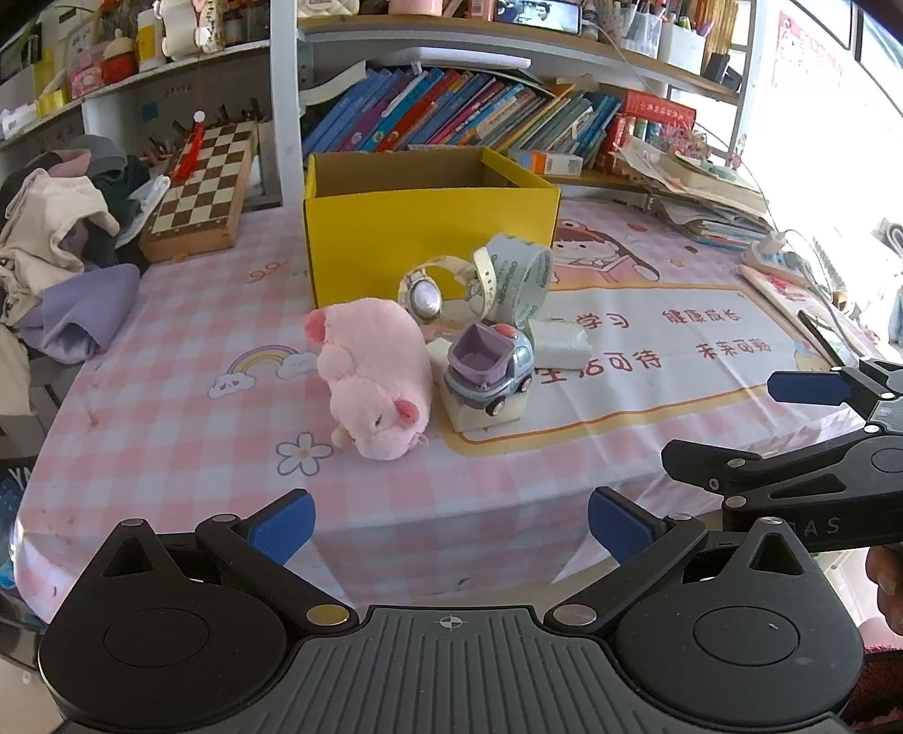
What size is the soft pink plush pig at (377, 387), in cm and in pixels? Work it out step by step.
True size: about 10.1 cm
Edges: (355, 301), (396, 458)
Size in pixels = sqrt((396 - 355)^2 + (458 - 301)^2) = 162 px
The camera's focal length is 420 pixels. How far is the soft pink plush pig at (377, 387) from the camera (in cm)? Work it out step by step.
Distance from the camera = focal length * true size / size in pixels = 420 * 10.1 / 162 = 26.2 cm
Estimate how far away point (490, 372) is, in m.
0.244
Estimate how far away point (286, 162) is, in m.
0.574
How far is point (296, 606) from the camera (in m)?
0.062
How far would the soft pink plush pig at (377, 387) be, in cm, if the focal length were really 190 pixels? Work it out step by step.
Distance from the camera = focal length * true size / size in pixels = 190 * 10.1 / 162 = 11.8 cm
